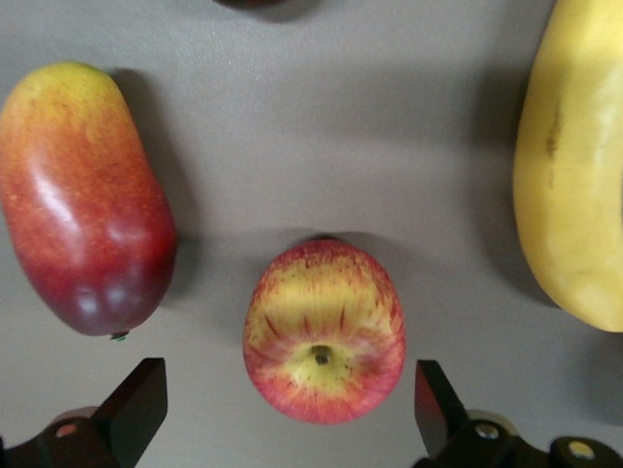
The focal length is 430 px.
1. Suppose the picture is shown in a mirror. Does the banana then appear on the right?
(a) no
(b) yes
(a)
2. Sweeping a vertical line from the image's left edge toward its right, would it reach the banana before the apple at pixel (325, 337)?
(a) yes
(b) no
(b)
